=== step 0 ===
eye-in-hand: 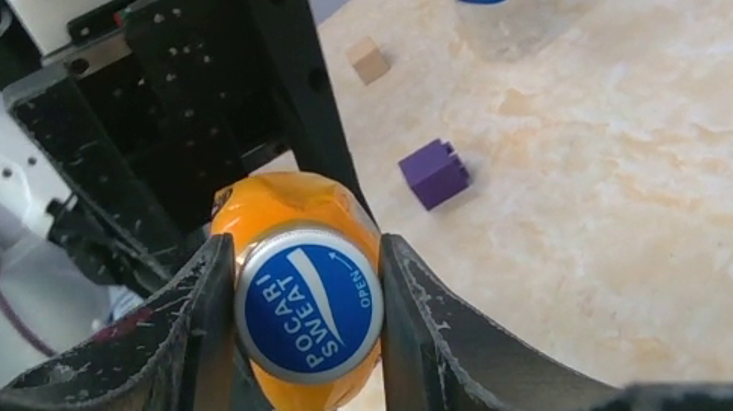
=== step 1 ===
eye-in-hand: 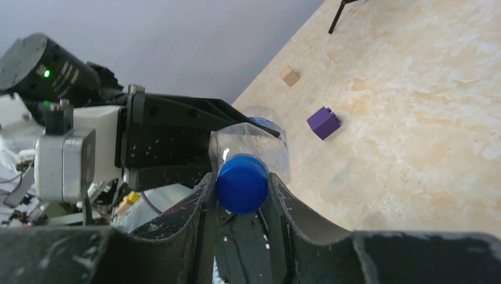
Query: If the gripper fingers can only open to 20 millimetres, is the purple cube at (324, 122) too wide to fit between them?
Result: Yes.
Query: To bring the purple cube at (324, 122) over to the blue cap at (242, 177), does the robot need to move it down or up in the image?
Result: Down.
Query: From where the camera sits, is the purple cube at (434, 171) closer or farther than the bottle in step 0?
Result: Farther.
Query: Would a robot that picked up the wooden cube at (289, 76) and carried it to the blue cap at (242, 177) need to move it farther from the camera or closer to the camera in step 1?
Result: Closer.
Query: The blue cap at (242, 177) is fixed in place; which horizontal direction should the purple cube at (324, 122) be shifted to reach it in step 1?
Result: Left.
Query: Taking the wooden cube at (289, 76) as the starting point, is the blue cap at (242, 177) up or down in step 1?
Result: Down.
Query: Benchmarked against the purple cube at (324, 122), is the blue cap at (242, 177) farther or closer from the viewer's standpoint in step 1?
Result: Closer.
